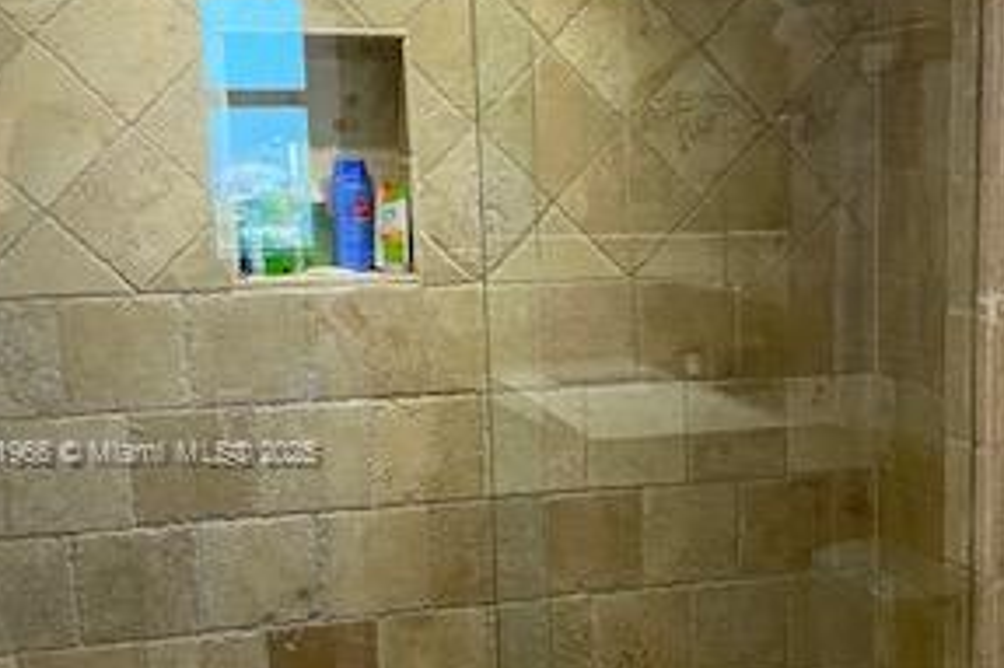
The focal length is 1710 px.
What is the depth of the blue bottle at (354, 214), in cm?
315.6
